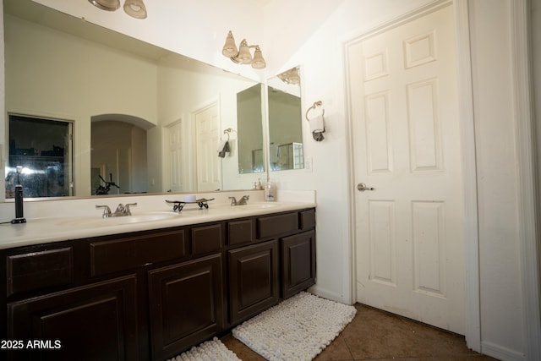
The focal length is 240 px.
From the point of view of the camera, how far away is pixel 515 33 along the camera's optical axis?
47.4 inches

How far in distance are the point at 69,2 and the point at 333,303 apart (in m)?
2.70

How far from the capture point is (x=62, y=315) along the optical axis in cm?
90

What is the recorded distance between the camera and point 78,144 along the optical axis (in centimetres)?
141

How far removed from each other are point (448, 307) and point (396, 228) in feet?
1.81

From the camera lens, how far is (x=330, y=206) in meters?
1.98

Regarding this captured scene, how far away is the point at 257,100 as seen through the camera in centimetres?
249

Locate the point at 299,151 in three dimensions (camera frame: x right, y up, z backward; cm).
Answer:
(27, 27, -220)

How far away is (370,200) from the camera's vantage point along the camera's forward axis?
6.08 ft

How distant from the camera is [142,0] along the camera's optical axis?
1.55 metres

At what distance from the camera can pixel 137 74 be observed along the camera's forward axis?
1674 millimetres

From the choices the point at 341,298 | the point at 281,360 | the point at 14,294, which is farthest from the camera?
the point at 341,298

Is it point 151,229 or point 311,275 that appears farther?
point 311,275

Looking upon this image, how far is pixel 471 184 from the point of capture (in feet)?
4.40

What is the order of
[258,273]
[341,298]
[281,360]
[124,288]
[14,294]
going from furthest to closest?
[341,298], [258,273], [281,360], [124,288], [14,294]

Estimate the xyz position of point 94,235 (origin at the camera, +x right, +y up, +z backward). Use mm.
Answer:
(-716, -223, -963)

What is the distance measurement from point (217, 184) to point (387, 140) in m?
1.43

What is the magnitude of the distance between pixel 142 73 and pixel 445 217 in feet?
7.51

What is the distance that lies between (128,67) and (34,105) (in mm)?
592

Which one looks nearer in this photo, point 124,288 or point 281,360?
point 124,288

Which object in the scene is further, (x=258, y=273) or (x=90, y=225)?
(x=258, y=273)

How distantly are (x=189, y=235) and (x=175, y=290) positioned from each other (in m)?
0.28

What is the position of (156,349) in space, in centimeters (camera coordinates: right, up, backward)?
(-54, -81, -113)
